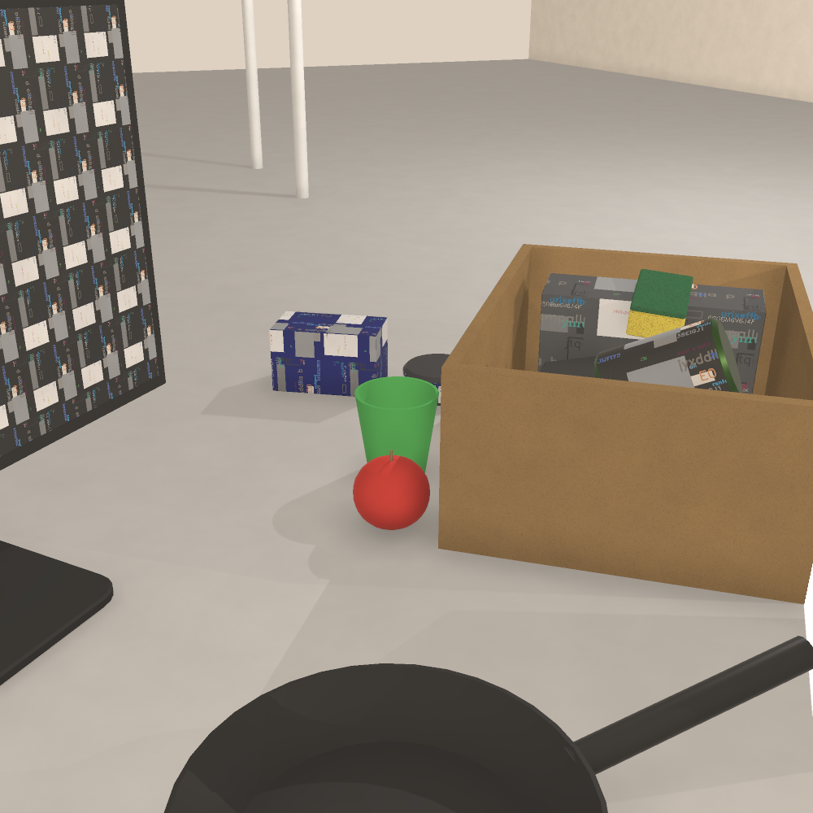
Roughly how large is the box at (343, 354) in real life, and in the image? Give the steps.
Actual size: about 13.7 cm
Edge pixels: (271, 350), (387, 357)
Apparent size = sqrt((387 - 271)^2 + (357 - 350)^2) = 116 px
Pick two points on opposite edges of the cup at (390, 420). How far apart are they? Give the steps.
Actual size: about 7.2 cm
Edge pixels: (359, 415), (432, 427)
Apparent size = sqrt((432 - 359)^2 + (427 - 415)^2) = 74 px
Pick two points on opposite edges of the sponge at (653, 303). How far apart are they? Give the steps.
Actual size: about 5.4 cm
Edge pixels: (632, 300), (686, 310)
Apparent size = sqrt((686 - 632)^2 + (310 - 300)^2) = 55 px
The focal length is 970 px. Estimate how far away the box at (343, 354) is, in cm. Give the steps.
Distance = focal length * actual size / apparent size = 970 * 13.7 / 116 = 114.6 cm
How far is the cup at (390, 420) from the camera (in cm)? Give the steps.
Distance = focal length * actual size / apparent size = 970 * 7.2 / 74 = 94.4 cm
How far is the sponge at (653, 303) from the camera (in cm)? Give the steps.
Distance = focal length * actual size / apparent size = 970 * 5.4 / 55 = 95.2 cm
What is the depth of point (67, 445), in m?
1.02
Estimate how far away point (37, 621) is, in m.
0.73
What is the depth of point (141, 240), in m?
0.84
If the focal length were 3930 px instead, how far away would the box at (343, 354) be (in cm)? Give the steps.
Distance = focal length * actual size / apparent size = 3930 * 13.7 / 116 = 464.1 cm
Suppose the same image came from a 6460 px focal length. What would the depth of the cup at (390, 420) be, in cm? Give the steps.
Distance = focal length * actual size / apparent size = 6460 * 7.2 / 74 = 628.5 cm
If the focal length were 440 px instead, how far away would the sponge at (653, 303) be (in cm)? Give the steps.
Distance = focal length * actual size / apparent size = 440 * 5.4 / 55 = 43.2 cm
